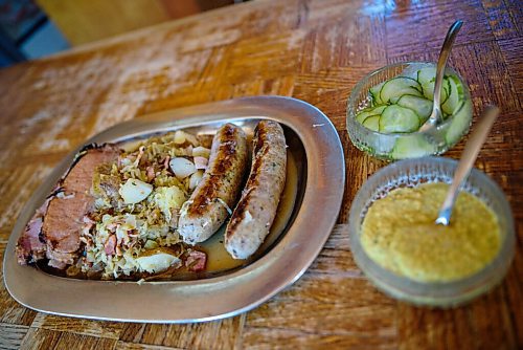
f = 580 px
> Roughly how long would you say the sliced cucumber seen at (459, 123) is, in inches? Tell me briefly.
Somewhere around 1.6 inches.
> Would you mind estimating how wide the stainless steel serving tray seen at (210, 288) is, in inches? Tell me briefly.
Best guess: 7.4 inches.
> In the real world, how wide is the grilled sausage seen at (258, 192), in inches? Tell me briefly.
Approximately 1.2 inches.
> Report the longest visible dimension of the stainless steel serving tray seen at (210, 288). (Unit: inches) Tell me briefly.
around 12.0 inches
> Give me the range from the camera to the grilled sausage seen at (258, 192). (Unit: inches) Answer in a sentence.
That's 19.4 inches.
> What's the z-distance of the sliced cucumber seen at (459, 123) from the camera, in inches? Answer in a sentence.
It's 18.5 inches away.
